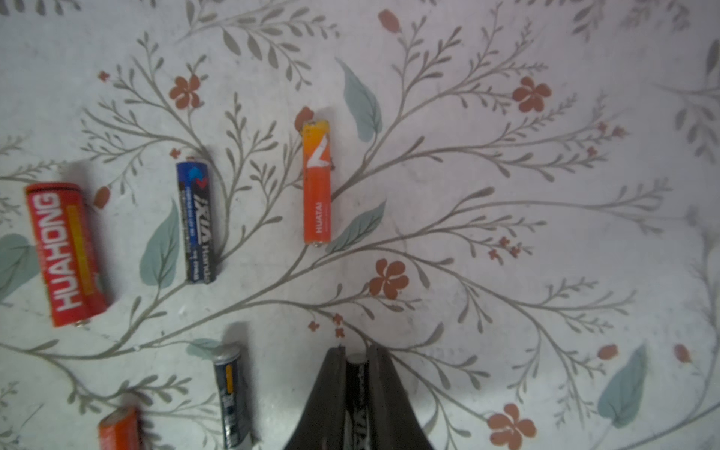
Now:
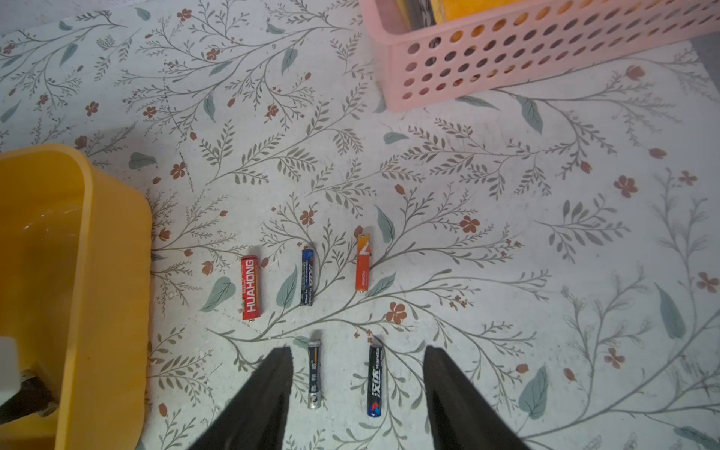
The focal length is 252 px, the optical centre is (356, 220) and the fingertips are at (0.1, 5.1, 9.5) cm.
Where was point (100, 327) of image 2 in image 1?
out of view
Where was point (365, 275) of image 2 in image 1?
[323, 212]
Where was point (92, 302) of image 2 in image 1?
out of view
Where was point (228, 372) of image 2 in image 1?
[60, 419]
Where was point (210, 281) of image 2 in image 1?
out of view
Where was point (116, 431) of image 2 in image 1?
out of view
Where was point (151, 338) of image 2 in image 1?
out of view
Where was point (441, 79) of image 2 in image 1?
out of view
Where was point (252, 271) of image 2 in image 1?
[57, 220]
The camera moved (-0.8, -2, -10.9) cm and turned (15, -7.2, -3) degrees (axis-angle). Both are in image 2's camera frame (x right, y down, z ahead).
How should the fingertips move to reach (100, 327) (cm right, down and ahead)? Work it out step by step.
Match in image 1: out of view, so can't triangulate
Estimated depth ≈ 16.8 cm
Right of the camera ≈ -17.1 cm
Down from the camera ≈ 6.7 cm
From the fingertips = (right, down, depth) - fingertips = (-17.1, 6.7, 16.8) - (0.1, 5.1, 9.5) = (-17.2, 1.6, 7.3) cm
Is that point where the fingertips would close? no
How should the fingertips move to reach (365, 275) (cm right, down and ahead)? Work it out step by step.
Match in image 1: (323, 212)
Lens distortion: small
With the camera's turn undone = (323, 212) rotated by (-15, 7.2, 3) degrees = (353, 278)
Shift in x = 353 - 365 = -12 px
Pixels from centre = 353 - 356 = -3 px
Depth = (focal length * move right - pixels from centre * move ahead) / shift = (252 * (-0.8) - (-3) * (-10.9)) / (-12) = (-201.6 - 32.7) / (-12) = -234.3 / (-12) = 19.5 cm
Right of the camera ≈ 0.7 cm
Down from the camera ≈ 4.0 cm
From the fingertips = (right, down, depth) - fingertips = (0.7, 4.0, 19.5) - (0.1, 5.1, 9.5) = (0.6, -1.1, 10.0) cm
Is that point where the fingertips would close? no
